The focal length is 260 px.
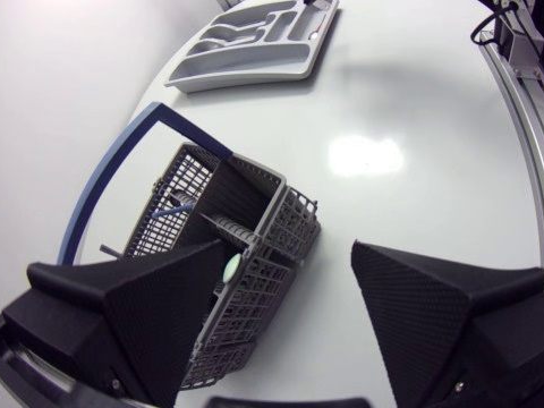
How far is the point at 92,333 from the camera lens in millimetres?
36

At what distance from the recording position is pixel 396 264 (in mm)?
70

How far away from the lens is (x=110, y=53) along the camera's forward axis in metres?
0.574

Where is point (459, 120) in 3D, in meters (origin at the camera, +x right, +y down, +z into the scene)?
(0.243, -0.105, 0.256)

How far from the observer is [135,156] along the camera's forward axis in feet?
1.813

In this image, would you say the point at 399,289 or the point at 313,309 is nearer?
the point at 399,289

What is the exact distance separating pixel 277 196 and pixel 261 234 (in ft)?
0.100

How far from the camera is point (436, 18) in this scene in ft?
1.066

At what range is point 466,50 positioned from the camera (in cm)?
27.8

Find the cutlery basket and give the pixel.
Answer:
(258,210)

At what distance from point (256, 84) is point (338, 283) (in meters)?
0.376

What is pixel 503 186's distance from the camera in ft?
0.677

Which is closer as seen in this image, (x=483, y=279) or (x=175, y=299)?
(x=483, y=279)

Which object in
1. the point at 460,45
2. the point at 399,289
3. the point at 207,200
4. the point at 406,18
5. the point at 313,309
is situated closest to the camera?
the point at 399,289

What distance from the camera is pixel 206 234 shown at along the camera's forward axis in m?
0.249

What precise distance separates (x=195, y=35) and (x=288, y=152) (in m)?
0.678

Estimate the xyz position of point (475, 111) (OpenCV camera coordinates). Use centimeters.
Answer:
(27.2, -11.9, 24.8)

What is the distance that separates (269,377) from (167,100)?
0.639 meters
